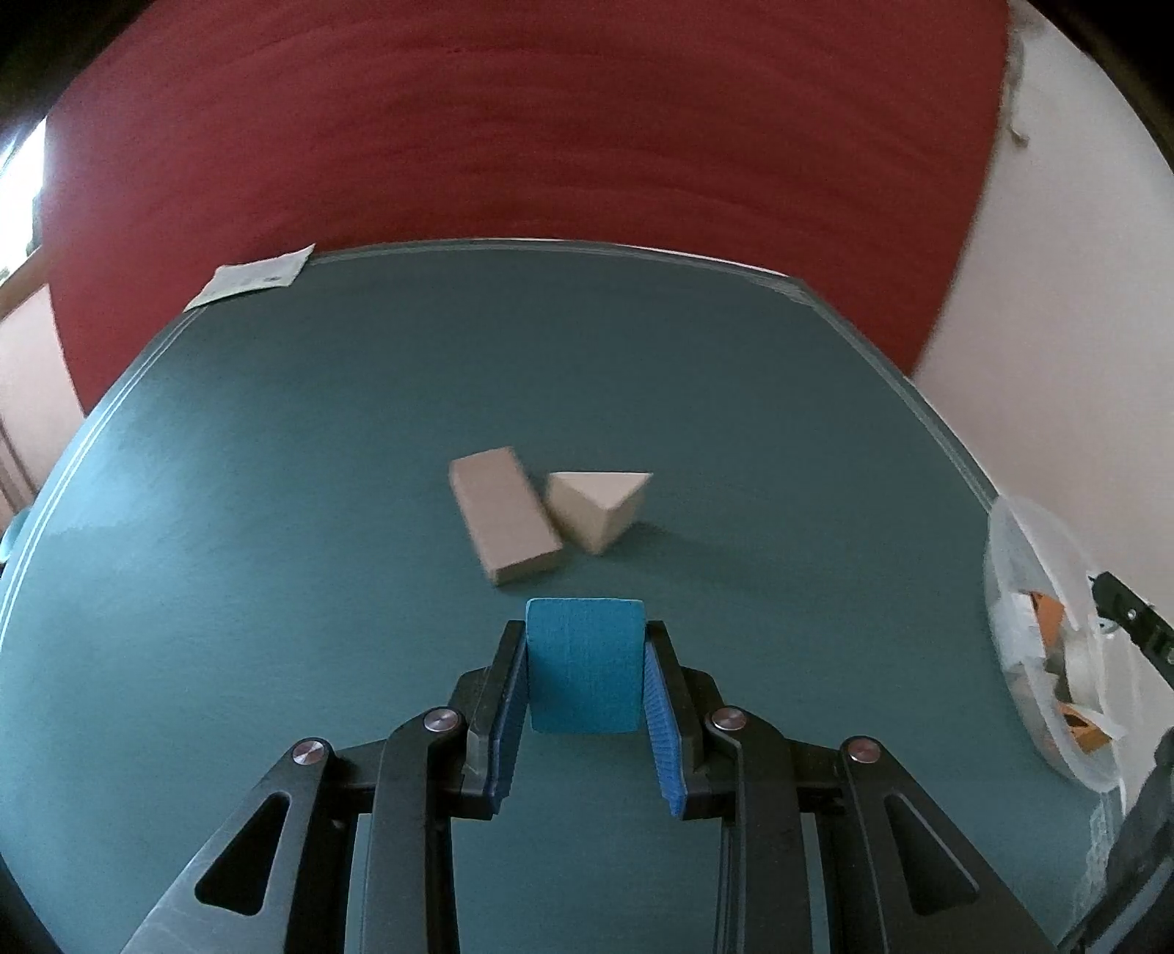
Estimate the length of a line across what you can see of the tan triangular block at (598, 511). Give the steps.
Physical size ≈ 3.2 cm
Endpoints: (598, 472), (598, 554)
Size in pixels = 554 - 472 = 82 px
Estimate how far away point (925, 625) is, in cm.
17.8
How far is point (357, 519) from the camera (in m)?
0.18
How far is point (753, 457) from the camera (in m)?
0.24
